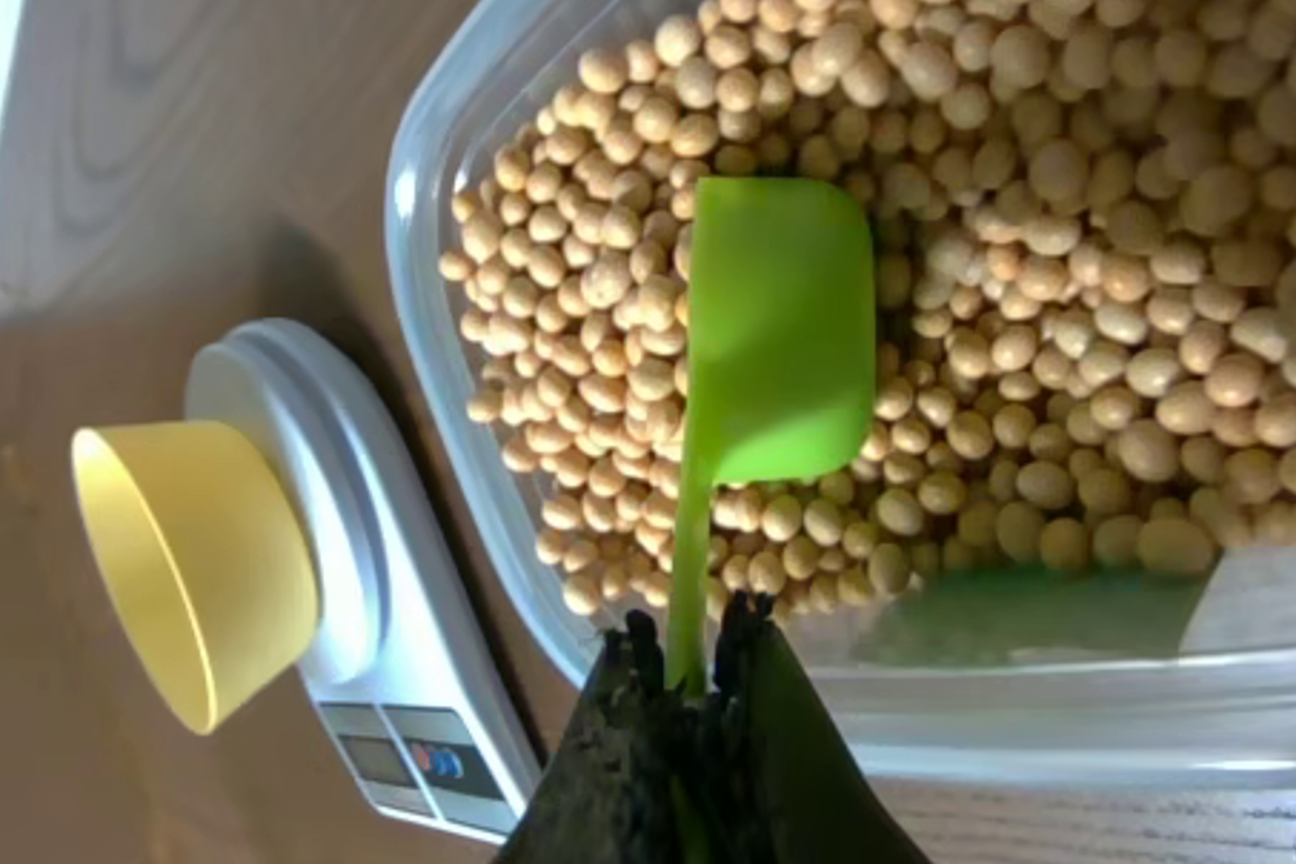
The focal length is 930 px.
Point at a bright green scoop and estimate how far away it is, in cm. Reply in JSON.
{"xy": [779, 276], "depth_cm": 11.6}
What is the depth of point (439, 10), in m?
0.26
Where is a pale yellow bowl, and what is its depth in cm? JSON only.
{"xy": [181, 502], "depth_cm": 30.3}
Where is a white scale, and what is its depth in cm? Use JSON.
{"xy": [399, 673], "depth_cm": 34.7}
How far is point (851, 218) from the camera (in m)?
0.12
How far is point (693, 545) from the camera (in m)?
0.10
